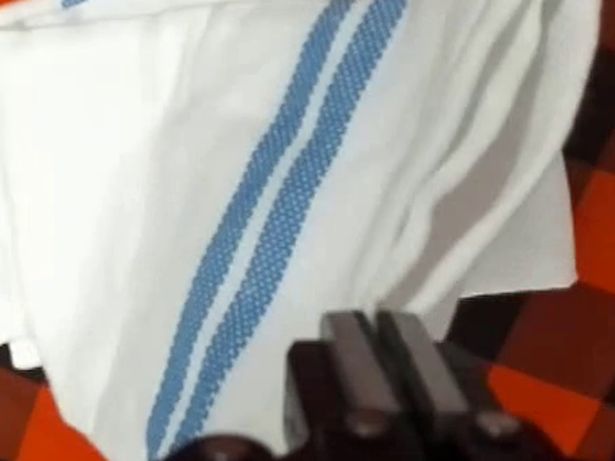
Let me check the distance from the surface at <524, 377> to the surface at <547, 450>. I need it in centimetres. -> 26 centimetres
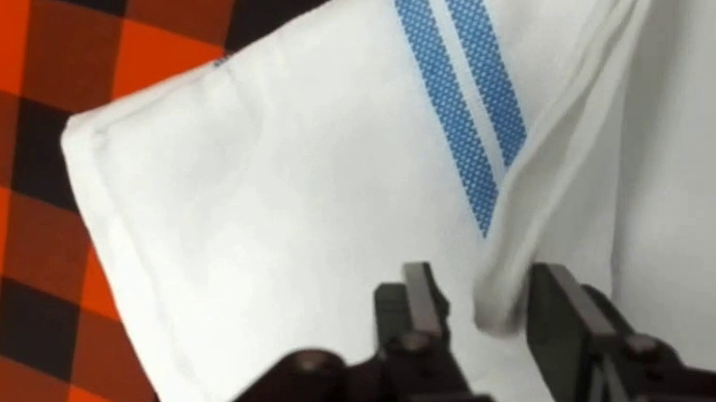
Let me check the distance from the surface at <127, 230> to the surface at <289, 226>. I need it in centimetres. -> 7 centimetres
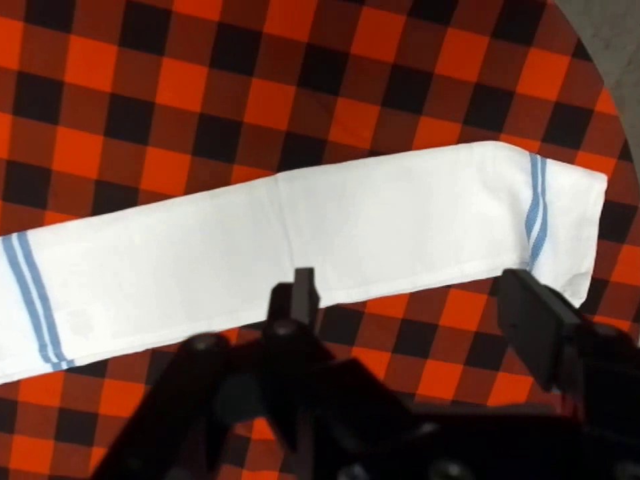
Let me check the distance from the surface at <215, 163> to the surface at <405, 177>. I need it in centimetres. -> 18 centimetres
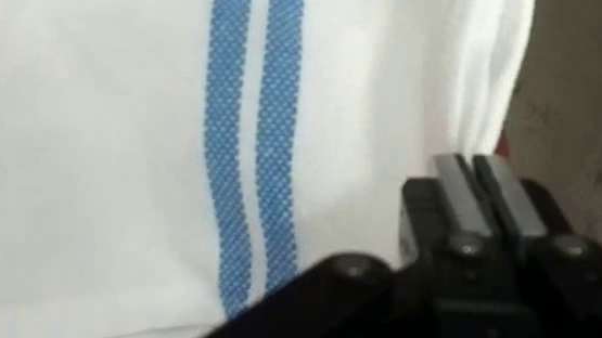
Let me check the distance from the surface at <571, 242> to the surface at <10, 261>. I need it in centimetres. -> 15 centimetres
